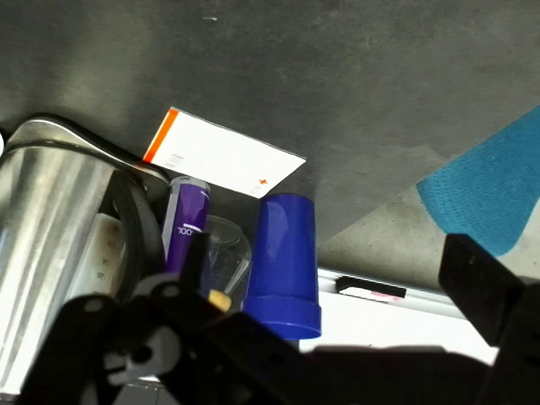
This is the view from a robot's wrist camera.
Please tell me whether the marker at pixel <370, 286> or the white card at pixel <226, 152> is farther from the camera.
marker
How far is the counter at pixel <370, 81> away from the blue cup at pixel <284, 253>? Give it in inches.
8.0
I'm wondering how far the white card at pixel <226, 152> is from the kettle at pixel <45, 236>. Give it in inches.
7.3
